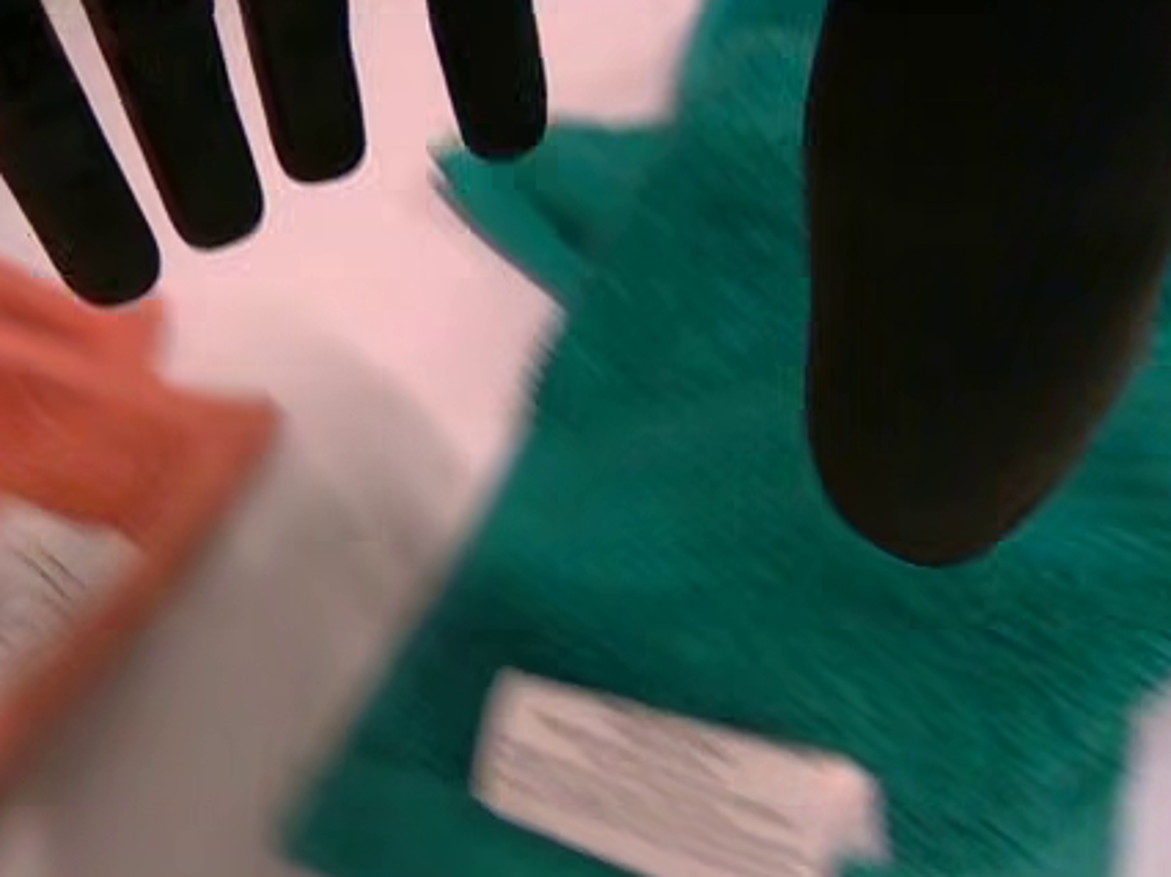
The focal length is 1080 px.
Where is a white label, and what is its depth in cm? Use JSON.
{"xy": [677, 801], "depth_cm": 17.0}
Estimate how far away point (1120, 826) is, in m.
0.160
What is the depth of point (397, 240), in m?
0.318
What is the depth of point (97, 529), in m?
0.238
